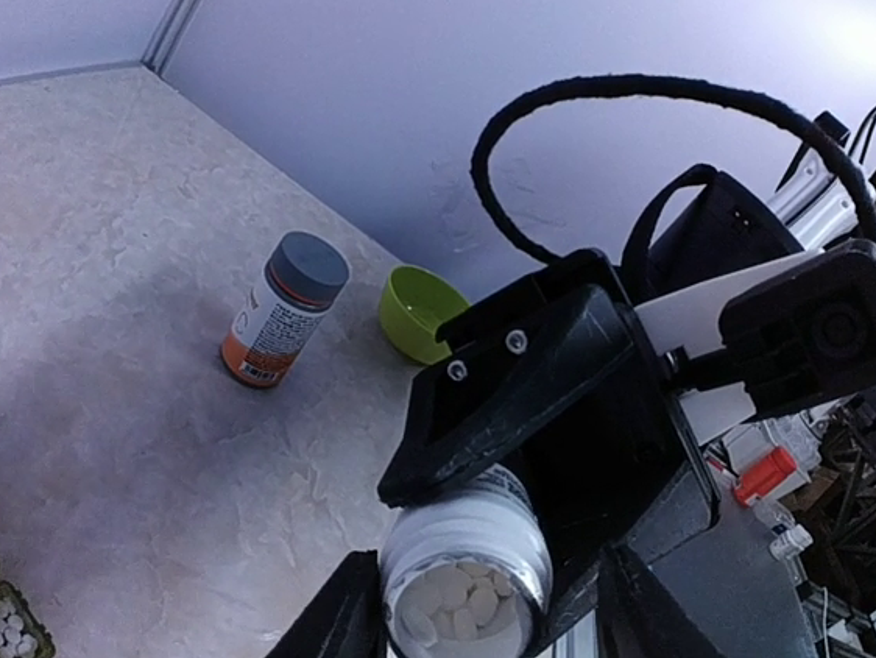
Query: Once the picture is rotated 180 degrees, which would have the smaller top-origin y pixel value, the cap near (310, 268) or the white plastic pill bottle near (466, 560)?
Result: the white plastic pill bottle
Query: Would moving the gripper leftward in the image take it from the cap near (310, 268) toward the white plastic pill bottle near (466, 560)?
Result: no
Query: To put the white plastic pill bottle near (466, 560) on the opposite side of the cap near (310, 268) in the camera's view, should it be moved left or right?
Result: left
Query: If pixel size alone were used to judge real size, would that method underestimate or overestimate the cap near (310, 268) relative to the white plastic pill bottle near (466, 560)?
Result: underestimate
